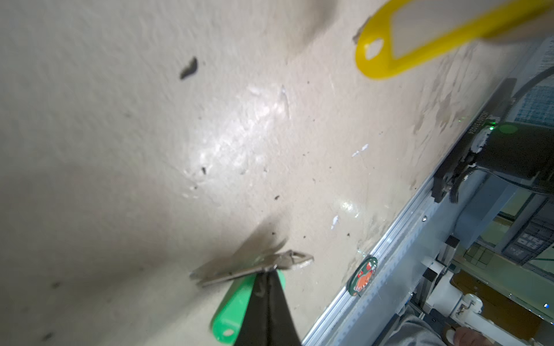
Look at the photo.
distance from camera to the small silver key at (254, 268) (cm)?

It's roughly 9 cm from the lens.

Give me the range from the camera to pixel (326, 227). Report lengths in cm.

It's about 13 cm away.

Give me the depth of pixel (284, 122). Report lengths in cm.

Its depth is about 8 cm.

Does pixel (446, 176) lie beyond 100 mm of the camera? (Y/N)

Y

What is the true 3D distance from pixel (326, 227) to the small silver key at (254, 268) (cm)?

~6 cm

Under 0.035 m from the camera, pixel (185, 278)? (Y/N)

N

